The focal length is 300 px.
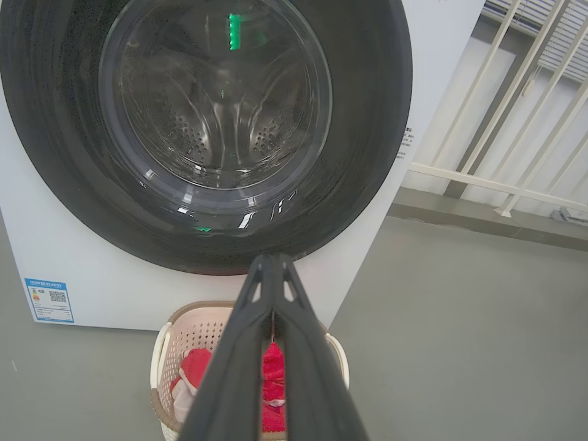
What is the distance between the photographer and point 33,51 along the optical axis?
0.30 m

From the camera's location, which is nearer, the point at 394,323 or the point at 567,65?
the point at 394,323

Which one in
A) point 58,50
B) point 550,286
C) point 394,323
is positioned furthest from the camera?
point 550,286

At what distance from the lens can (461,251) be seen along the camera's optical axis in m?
1.42

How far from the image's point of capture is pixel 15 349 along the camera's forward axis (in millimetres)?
495

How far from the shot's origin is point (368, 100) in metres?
0.40

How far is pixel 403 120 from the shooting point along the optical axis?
0.41 metres

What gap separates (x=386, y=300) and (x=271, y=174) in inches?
25.44

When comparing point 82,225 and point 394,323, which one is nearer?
point 82,225

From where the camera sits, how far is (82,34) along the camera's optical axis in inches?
12.84

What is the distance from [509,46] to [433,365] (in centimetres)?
157.4

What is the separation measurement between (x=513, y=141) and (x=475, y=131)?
190mm

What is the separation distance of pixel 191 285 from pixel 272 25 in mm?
432

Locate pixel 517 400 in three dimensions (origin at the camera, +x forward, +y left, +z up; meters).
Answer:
(0.730, -0.558, -0.450)

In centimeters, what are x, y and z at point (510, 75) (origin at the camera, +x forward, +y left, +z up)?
(155.4, -108.3, 72.8)

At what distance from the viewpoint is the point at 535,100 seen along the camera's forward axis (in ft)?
5.28

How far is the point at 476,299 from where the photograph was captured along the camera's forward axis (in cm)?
109.2

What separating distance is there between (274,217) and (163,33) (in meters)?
0.29

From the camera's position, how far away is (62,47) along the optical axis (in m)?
0.32

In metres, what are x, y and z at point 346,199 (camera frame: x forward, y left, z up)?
(0.464, -0.081, 0.030)

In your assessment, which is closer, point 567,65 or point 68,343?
point 68,343

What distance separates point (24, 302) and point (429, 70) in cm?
87.3

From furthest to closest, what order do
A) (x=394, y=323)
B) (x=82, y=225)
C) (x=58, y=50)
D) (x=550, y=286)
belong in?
(x=550, y=286) → (x=394, y=323) → (x=82, y=225) → (x=58, y=50)
